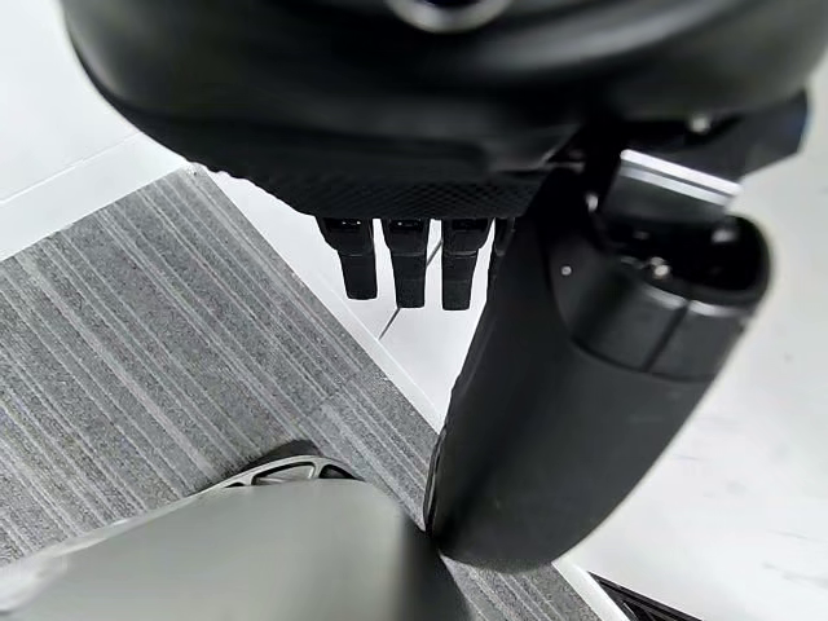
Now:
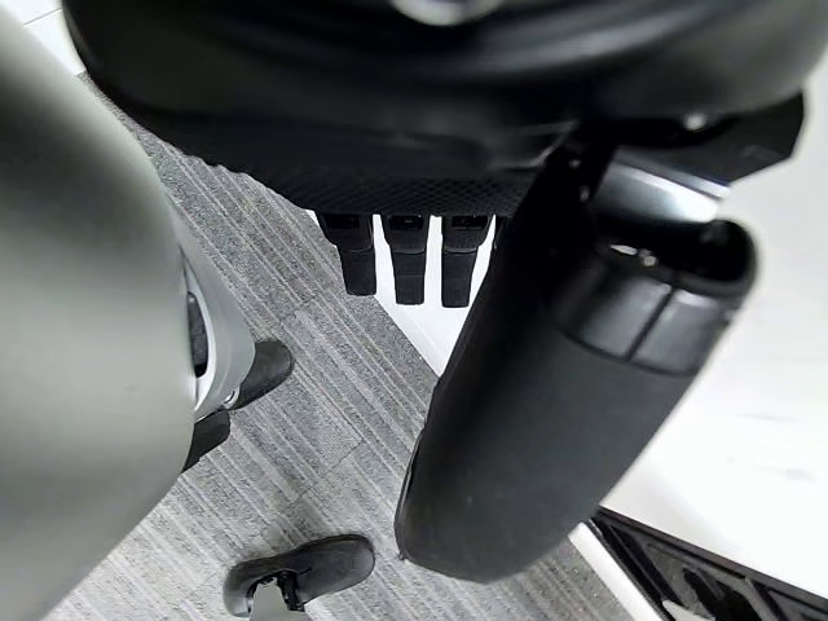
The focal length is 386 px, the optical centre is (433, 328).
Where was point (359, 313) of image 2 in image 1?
[380, 402]
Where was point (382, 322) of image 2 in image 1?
[403, 409]
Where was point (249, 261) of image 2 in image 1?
[277, 361]
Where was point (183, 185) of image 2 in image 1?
[216, 294]
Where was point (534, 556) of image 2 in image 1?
on the gripper
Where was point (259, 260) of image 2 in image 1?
[287, 359]
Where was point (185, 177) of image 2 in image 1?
[219, 287]
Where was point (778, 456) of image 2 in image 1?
[797, 566]
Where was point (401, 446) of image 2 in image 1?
hidden
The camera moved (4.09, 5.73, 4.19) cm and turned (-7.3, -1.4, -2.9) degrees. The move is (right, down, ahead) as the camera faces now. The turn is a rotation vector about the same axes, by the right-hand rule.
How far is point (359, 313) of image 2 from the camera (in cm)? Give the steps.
In image 1: (380, 402)
Lens distortion: small
With the camera's turn undone = (380, 402) rotated by (7.3, 1.4, 2.9) degrees = (388, 349)
Shift in y = 349 − 313 = 36 px
Pixels from centre = 349 − 328 = 21 px
Depth = (focal length × move down − pixels from centre × move ahead) ÷ shift = (386 × 5.73 − 21 × 4.19) ÷ 36 = (2211.78 − 87.99) ÷ 36 = 2123.79 ÷ 36 = 59.0 cm
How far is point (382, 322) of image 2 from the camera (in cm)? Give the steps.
In image 1: (403, 409)
Lens distortion: small
With the camera's turn undone = (403, 409) rotated by (7.3, 1.4, 2.9) degrees = (410, 357)
Shift in y = 357 − 322 = 35 px
Pixels from centre = 357 − 328 = 29 px
Depth = (focal length × move down − pixels from centre × move ahead) ÷ shift = (386 × 5.73 − 29 × 4.19) ÷ 35 = (2211.78 − 121.51) ÷ 35 = 2090.27 ÷ 35 = 59.7 cm
